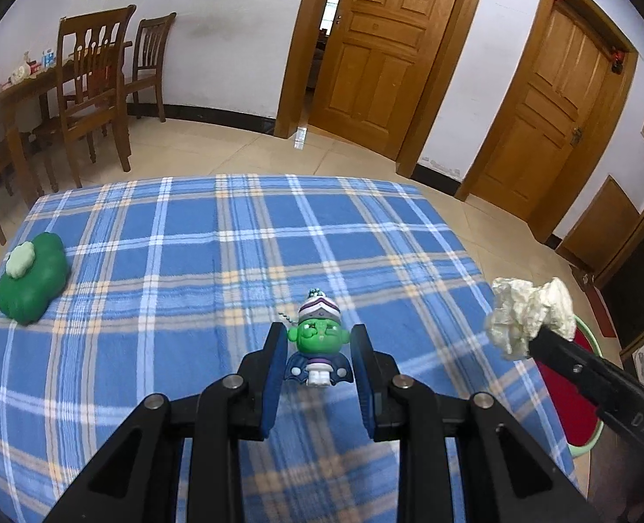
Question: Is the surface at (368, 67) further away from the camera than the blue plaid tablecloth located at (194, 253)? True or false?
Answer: True

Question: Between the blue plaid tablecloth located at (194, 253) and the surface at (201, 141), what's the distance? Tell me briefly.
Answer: Roughly 165 centimetres in a straight line.

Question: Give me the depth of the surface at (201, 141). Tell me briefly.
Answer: That's 150 centimetres.

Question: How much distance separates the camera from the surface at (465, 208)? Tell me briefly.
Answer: I'd say 164 centimetres.

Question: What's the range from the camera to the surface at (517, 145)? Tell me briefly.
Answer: I'd say 146 centimetres.

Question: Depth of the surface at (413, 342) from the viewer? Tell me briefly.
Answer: It's roughly 20 centimetres from the lens.

